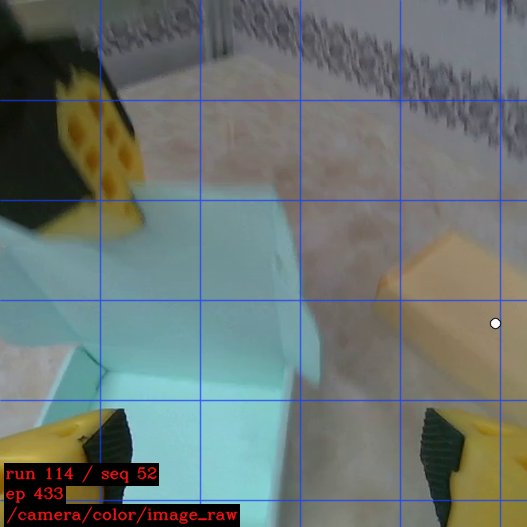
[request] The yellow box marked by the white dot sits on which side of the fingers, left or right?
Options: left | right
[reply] right
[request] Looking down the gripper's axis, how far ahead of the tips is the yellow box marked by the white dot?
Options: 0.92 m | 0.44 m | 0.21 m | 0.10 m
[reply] 0.21 m
